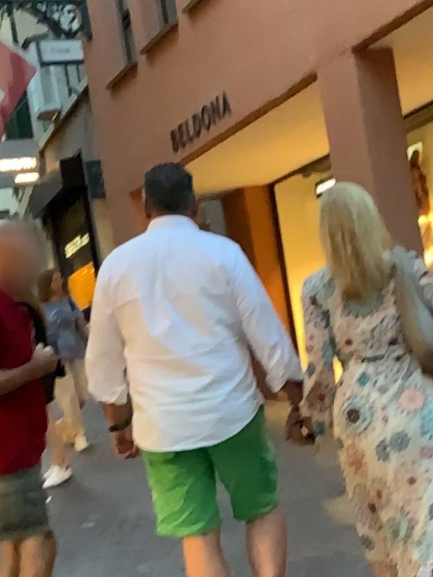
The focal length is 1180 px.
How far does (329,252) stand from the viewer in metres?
3.82

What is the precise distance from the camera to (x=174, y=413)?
3825 mm

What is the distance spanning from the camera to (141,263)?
393 cm

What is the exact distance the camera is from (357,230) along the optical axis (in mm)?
3763

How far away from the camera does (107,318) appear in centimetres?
397

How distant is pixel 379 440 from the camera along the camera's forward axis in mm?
3651

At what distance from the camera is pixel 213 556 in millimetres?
3957

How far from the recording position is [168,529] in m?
3.95

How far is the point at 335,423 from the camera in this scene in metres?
3.75
